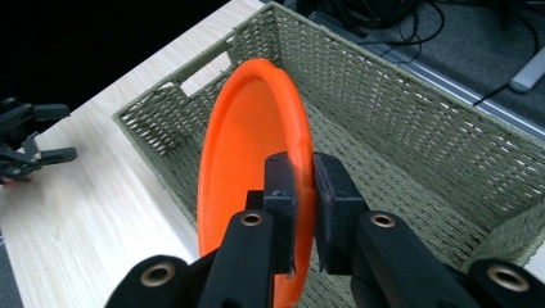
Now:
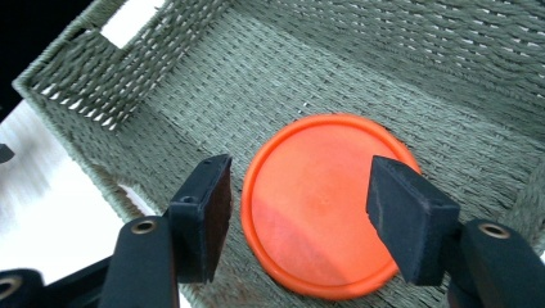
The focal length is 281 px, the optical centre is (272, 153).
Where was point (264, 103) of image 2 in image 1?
hidden
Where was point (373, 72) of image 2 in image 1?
[376, 154]
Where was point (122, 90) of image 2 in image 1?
[179, 126]
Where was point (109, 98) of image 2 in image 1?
[168, 131]
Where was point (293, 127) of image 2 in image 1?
hidden
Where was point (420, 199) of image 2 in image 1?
on the gripper
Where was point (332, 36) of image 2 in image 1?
[349, 118]
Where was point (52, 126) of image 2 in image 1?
[145, 157]
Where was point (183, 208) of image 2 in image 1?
on the gripper
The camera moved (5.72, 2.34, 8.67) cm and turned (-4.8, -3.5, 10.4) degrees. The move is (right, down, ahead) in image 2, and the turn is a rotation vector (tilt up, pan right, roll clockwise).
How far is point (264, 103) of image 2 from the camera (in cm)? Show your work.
In image 1: hidden, so can't triangulate
Depth ≈ 30.7 cm
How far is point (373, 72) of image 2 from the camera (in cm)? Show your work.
In image 1: (376, 154)
Lens distortion: small
With the camera's turn undone = (376, 154) rotated by (4.8, 3.5, -10.4) degrees = (393, 109)
Parallax in y = 109 - 72 = 37 px
Pixels from centre = 109 - 153 = -44 px
Depth = (focal length × move down - pixels from centre × move ahead) / parallax = (281 × 2.34 - (-44) × 8.67) / 37 = (657.54 - (-381.48)) / 37 = 1039.02 / 37 = 28.1 cm
